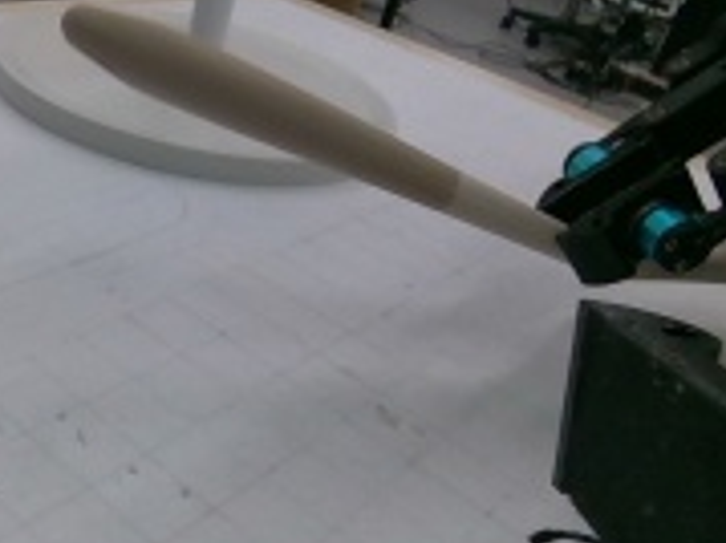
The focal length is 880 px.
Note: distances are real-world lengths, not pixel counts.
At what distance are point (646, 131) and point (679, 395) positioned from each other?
22.5 centimetres

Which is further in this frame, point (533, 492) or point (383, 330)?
point (383, 330)

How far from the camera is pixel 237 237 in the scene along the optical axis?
335 mm

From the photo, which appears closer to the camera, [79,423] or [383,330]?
[79,423]

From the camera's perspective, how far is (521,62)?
3.41m

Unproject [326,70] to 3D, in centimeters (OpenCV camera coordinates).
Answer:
(-2.3, -11.3, 51.1)

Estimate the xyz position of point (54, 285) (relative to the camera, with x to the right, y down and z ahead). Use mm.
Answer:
(-99, 4, 270)

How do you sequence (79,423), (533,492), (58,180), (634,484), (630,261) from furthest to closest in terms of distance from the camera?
(58,180), (630,261), (533,492), (79,423), (634,484)

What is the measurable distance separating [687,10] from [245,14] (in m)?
3.15

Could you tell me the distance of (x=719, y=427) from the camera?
8.5 centimetres

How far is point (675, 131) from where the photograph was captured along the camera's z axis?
0.30 metres

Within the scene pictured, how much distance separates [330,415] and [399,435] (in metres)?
0.02

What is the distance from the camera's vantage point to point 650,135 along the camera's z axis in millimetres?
301

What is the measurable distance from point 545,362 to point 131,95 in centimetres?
21.8

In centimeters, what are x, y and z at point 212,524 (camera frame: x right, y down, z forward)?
(-3.6, 6.1, 20.6)

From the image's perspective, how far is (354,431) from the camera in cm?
25.4

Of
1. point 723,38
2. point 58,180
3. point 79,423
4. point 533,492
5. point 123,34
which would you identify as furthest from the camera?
point 58,180

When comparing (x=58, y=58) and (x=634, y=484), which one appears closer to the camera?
(x=634, y=484)

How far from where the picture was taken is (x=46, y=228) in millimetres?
297

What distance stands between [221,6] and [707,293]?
256mm

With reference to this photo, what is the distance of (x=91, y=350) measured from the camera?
24.7cm

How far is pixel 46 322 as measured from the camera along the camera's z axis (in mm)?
252

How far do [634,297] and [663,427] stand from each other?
0.31 m
